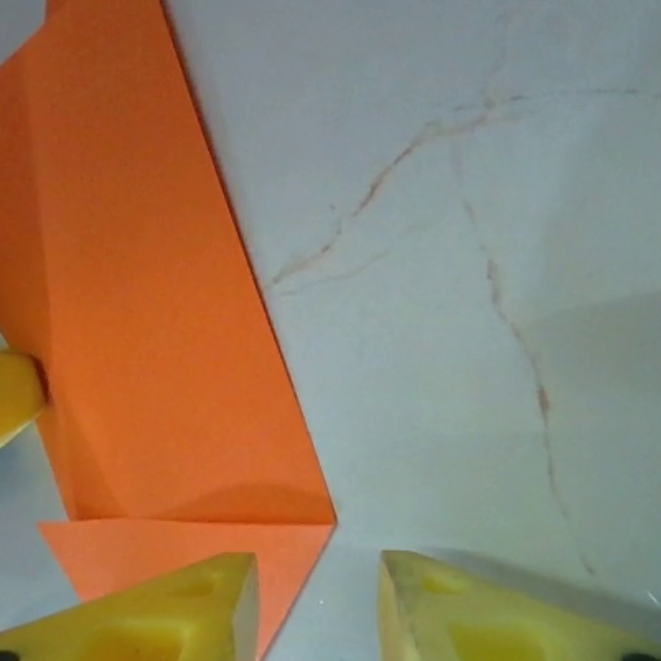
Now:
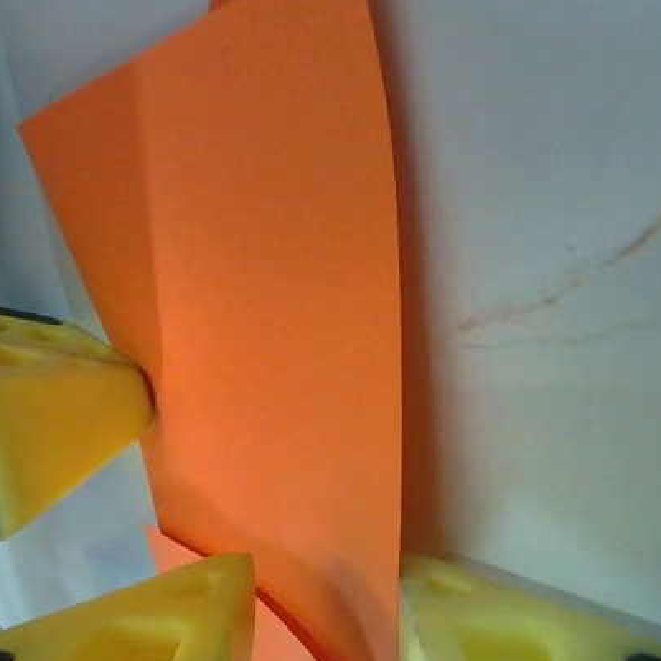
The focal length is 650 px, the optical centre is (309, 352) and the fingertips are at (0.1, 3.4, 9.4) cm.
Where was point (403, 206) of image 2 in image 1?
[221, 188]
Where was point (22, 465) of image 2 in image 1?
out of view
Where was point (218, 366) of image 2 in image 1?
[102, 349]
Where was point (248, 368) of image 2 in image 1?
[125, 345]
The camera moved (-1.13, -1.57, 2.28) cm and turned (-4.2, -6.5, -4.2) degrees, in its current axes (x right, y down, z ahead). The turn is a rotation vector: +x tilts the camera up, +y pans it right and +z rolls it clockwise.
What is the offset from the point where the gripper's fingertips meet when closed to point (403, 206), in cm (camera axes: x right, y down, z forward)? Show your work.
Match in image 1: (221, 188)
Lens distortion: small
Without the rotation = (221, 188) rotated by (4.2, 6.5, 4.2) degrees = (308, 134)
Disparity in x = 308 - 403 = -95 px
Pixels from centre = 308 - 309 = -1 px
Depth = (focal length * move right - pixels from centre * move ahead) / disparity = (650 * (-1.13) - (-1) * 2.28) / (-95) = (-734.5 - (-2.28)) / (-95) = -732.22 / (-95) = 7.7 cm
Right of the camera = (x - centre x) * depth / focal length = (403 - 309) * 7.7 / 650 = 1.1 cm
Down from the camera = (y - centre y) * depth / focal length = (206 - 352) * 7.7 / 650 = -1.7 cm
From the fingertips = (right, down, depth) - fingertips = (1.1, -1.7, 7.7) - (0.1, 3.4, 9.4) = (1.0, -5.1, -1.7) cm
If I closed now, would that point be between the fingertips? no
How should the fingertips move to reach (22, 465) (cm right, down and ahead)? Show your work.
Match in image 1: out of view, so can't triangulate
Depth: about 12.6 cm
Right of the camera = (x - centre x) * depth / focal length = (22 - 309) * 12.6 / 650 = -5.6 cm
Down from the camera = (y - centre y) * depth / focal length = (465 - 352) * 12.6 / 650 = 2.2 cm
From the fingertips = (right, down, depth) - fingertips = (-5.6, 2.2, 12.6) - (0.1, 3.4, 9.4) = (-5.7, -1.2, 3.2) cm
If I closed now, would that point be between the fingertips? no
